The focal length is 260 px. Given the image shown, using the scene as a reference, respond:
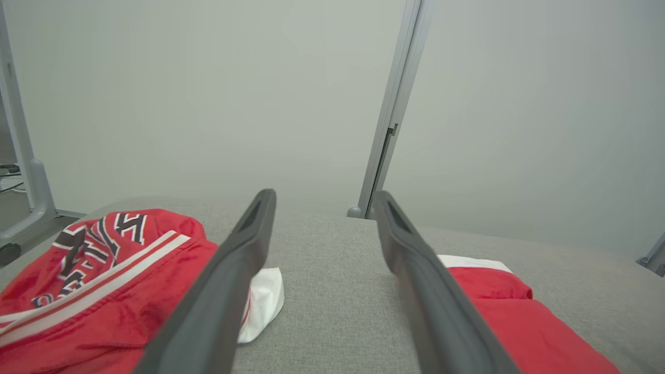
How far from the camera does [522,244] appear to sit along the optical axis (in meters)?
0.504

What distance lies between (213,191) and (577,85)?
3.450ft

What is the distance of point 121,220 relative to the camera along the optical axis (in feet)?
0.749

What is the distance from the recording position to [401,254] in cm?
7.7

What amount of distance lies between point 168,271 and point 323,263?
0.620 ft

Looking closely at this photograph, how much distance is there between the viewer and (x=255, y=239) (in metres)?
0.079

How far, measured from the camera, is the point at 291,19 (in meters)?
0.580

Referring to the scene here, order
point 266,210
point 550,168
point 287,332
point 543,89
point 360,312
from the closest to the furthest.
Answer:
point 266,210 → point 287,332 → point 360,312 → point 543,89 → point 550,168

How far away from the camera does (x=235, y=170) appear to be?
0.735 meters

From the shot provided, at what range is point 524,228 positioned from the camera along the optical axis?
33.20 inches

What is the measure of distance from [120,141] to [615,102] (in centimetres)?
138.3

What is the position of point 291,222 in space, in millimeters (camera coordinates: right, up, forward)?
(-68, -60, 434)

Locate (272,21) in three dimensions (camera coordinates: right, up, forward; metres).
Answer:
(-0.140, 0.386, 0.581)

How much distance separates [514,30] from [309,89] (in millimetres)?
523

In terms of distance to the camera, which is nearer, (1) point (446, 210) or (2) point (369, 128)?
(2) point (369, 128)

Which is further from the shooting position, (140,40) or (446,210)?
(446,210)

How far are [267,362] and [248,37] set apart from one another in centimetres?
64.5

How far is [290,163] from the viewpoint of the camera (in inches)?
28.69

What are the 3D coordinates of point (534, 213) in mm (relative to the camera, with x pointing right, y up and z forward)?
(653, -85, 818)

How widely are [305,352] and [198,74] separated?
2.161ft

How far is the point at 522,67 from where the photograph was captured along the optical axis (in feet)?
2.085

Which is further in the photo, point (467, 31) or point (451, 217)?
point (451, 217)

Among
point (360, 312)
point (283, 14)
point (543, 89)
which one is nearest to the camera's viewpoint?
point (360, 312)
